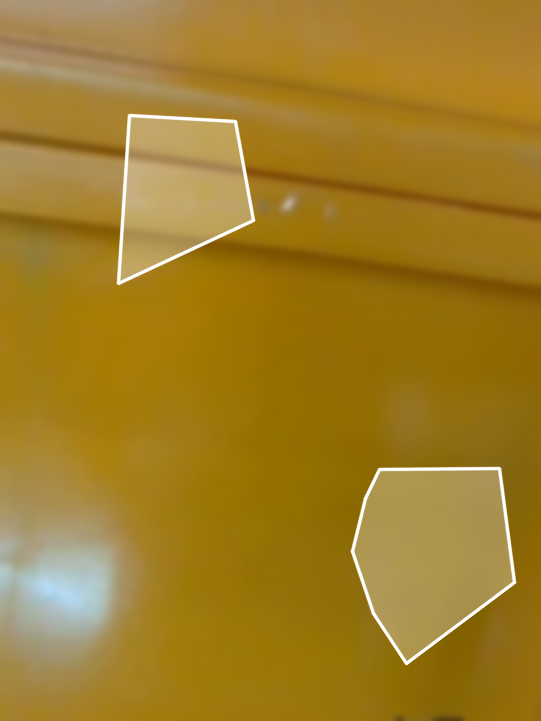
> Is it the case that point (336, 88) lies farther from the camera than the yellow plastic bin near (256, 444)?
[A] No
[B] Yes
A
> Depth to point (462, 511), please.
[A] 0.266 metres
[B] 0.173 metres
A
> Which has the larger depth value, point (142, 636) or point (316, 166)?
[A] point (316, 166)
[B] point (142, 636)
B
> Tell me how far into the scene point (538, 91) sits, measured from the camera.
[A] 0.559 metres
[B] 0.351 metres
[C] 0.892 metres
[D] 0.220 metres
D
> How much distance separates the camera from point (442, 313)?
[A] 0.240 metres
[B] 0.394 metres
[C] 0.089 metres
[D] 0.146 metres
A
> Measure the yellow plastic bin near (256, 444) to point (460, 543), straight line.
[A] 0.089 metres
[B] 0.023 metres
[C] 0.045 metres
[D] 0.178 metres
A
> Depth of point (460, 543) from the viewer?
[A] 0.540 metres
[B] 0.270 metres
B
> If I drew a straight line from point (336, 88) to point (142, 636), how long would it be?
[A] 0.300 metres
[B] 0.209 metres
B
